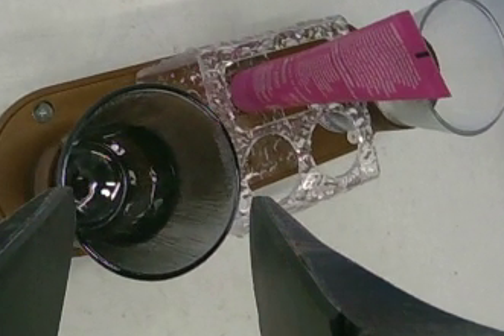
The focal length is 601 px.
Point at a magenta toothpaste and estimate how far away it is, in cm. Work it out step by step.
Position in the image: (335, 64)
Edge pixels: (242, 69), (433, 54)
Span in pixels = sqrt((433 - 242)^2 + (69 - 54)^2) = 192 px
Real span ≈ 9.2 cm
Distance from the camera = focal length * real span / span in pixels = 601 * 9.2 / 192 = 28.8 cm
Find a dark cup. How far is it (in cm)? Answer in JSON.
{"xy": [148, 181], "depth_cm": 30.7}
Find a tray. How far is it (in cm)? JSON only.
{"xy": [17, 148], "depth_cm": 33.2}
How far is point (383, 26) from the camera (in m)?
0.273
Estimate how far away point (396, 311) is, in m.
0.077
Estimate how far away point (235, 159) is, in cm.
26.6
